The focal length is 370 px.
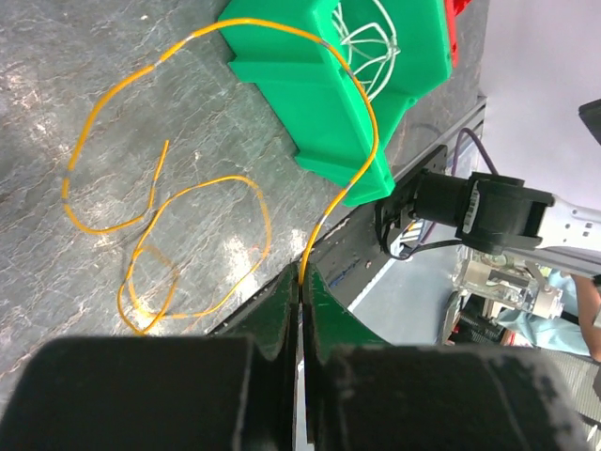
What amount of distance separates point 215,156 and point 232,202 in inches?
1.39

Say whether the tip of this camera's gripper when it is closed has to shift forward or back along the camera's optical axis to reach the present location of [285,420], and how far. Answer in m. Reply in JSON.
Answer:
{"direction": "back", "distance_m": 0.090}

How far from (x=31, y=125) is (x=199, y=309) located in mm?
147

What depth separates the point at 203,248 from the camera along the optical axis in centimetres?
24.0

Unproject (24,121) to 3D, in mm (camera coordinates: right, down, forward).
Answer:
(-114, -43, 148)

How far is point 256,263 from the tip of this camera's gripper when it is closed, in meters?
0.142

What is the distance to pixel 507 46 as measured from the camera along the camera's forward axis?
598 mm

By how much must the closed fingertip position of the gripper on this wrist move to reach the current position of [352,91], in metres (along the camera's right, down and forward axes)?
(0.026, -0.088, 0.038)

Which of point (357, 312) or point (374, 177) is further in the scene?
point (357, 312)

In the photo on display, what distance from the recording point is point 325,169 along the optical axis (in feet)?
0.894

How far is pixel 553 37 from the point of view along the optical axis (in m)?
0.559

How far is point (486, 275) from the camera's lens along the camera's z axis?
2.671ft

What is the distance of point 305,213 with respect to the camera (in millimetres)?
319

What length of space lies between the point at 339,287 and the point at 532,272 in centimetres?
54.9

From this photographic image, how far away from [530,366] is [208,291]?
240 millimetres

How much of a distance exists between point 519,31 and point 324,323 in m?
0.682

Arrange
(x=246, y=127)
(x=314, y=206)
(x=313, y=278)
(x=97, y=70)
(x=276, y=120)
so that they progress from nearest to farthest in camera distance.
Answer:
(x=313, y=278), (x=97, y=70), (x=246, y=127), (x=276, y=120), (x=314, y=206)

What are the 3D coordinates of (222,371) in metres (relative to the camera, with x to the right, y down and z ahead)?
(-0.007, 0.013, 0.032)

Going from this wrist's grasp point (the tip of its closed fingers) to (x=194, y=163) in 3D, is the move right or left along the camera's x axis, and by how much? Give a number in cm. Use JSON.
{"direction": "left", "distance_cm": 6.3}

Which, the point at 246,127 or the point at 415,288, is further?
the point at 415,288

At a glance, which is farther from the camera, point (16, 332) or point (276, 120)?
point (276, 120)

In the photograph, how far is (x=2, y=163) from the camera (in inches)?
5.74

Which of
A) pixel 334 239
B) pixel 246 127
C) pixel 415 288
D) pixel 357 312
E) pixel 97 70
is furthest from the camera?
pixel 415 288

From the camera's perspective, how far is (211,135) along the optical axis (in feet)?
0.727

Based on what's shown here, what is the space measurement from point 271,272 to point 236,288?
3.9 cm

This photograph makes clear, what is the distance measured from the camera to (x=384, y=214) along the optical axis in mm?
426

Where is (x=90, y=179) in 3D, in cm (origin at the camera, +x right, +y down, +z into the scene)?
(-10.3, -2.2, 17.4)
